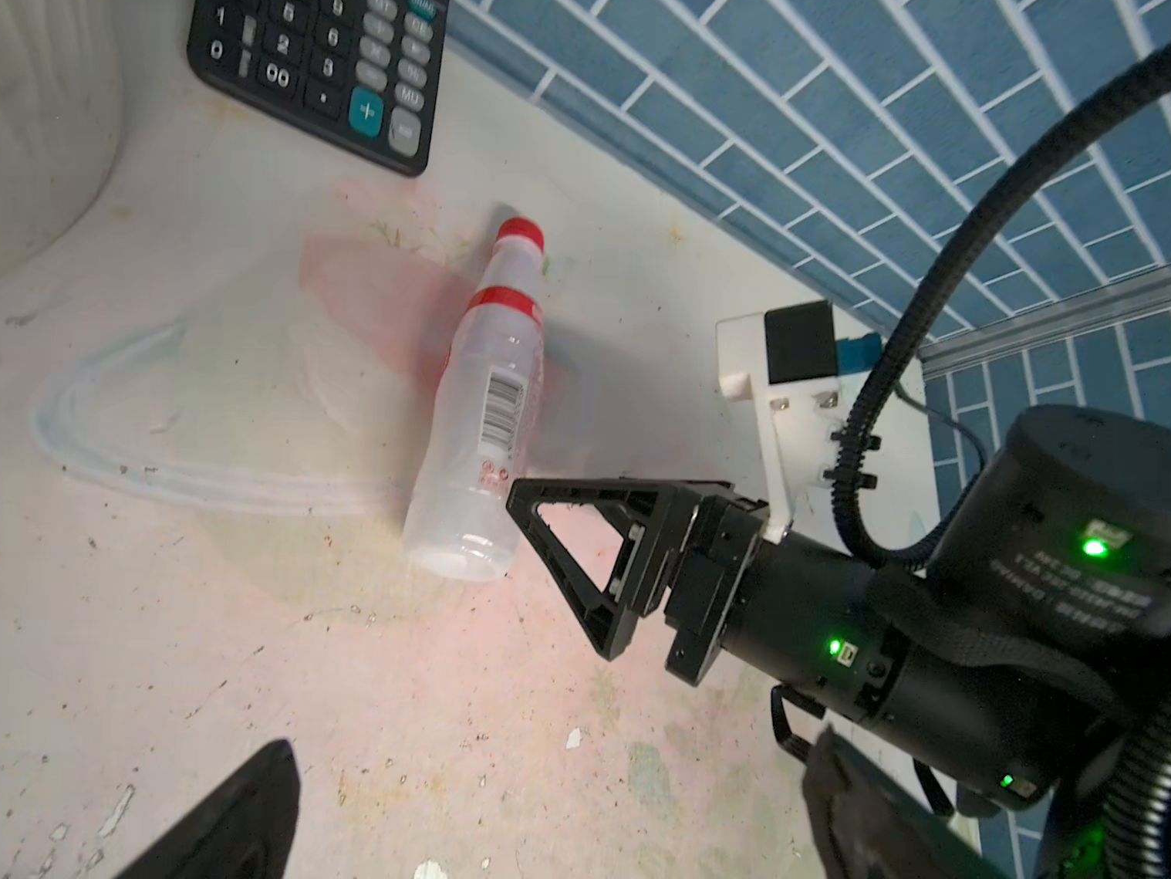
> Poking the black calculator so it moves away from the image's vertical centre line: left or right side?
Right
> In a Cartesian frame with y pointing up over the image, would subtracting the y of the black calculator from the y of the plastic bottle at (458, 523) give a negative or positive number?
Negative
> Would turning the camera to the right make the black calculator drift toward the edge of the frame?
Yes
